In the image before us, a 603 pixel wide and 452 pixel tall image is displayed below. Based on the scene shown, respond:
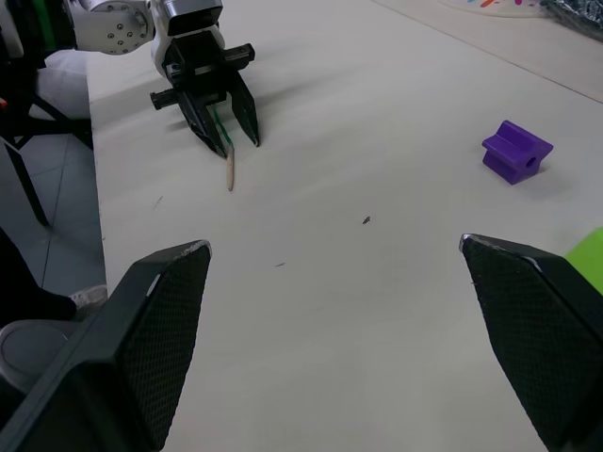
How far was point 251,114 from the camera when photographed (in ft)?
1.048

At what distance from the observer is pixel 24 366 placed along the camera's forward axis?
1.054 feet

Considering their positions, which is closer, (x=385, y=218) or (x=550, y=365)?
(x=550, y=365)

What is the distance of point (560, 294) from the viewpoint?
65mm

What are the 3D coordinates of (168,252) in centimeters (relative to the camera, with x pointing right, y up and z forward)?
(-3.1, -0.7, 8.6)

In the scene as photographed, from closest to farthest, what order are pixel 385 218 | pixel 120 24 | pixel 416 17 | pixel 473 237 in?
pixel 473 237 < pixel 385 218 < pixel 120 24 < pixel 416 17

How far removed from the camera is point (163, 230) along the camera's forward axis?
0.258 meters

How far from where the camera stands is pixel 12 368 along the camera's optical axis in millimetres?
318

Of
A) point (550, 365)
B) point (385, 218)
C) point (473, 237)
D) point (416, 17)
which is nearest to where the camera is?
point (550, 365)

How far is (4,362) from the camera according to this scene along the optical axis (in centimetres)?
32.0

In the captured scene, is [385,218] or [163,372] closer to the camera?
[163,372]

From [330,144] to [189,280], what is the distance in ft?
0.787

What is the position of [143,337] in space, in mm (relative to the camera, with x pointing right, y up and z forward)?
(-26, -19, 61)

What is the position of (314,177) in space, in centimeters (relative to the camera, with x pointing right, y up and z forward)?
(0.9, 3.4, 27.9)

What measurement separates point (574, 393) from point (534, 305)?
1.6 cm

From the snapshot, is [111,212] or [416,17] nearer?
[111,212]

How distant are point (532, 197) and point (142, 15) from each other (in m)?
0.365

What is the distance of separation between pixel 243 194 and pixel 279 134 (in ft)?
0.263

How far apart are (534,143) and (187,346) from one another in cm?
24.8

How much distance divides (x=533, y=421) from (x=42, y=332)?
1.335 feet

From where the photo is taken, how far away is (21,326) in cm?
35.2

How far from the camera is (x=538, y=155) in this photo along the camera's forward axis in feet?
0.791

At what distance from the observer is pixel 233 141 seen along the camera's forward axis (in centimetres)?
32.3
